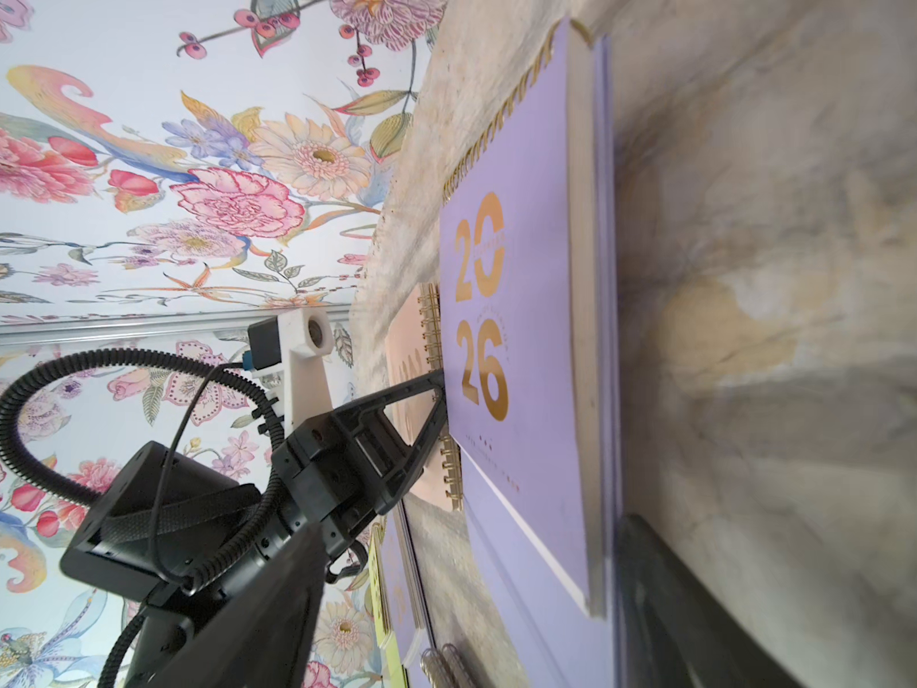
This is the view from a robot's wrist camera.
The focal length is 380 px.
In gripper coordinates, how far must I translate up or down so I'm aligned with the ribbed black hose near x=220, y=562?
11.5 centimetres down
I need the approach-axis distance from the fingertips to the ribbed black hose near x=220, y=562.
7.4 centimetres
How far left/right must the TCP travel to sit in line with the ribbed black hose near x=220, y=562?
13.5 centimetres to the left
